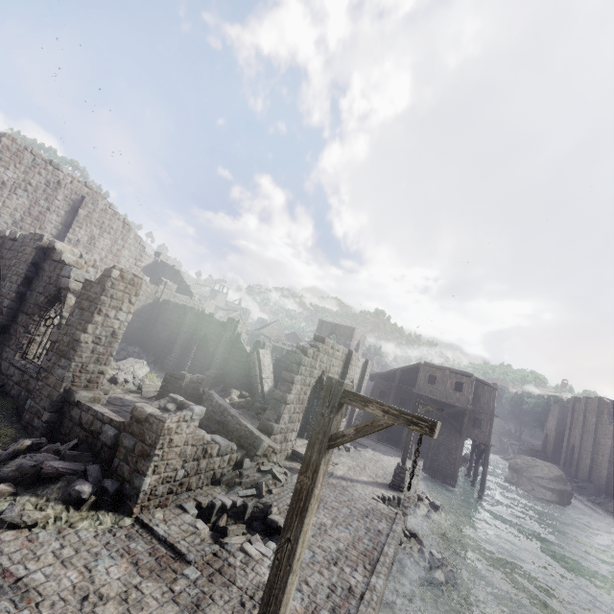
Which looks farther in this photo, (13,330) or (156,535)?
(13,330)

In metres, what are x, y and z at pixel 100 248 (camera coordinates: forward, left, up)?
(24.64, 16.59, 4.66)

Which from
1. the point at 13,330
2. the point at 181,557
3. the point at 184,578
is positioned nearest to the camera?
the point at 184,578

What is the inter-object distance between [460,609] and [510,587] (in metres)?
5.15

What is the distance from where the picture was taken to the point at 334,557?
8.62 metres

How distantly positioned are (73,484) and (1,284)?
11933 mm

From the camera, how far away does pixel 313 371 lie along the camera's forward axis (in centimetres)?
1647

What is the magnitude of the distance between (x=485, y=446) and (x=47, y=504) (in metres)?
32.5

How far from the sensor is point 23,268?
12922 millimetres

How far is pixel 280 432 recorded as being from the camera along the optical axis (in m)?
14.4

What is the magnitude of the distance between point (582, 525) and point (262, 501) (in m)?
36.8

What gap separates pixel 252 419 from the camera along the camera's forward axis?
18906 mm

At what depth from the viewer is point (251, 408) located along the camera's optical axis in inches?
802

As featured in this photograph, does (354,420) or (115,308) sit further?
(354,420)

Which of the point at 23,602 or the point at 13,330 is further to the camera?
the point at 13,330

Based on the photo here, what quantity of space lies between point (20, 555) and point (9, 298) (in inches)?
435

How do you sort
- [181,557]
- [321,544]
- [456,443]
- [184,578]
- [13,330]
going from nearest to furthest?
[184,578]
[181,557]
[321,544]
[13,330]
[456,443]

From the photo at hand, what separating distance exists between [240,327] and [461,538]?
20196 millimetres

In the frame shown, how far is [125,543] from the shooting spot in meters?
6.74

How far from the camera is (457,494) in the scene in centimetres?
2612

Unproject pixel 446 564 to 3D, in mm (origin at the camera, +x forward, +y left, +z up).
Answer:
(12906, -5868, -10829)

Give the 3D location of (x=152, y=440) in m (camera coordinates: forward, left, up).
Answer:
(7.90, 3.99, -3.44)

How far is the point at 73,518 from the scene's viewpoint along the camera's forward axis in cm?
685
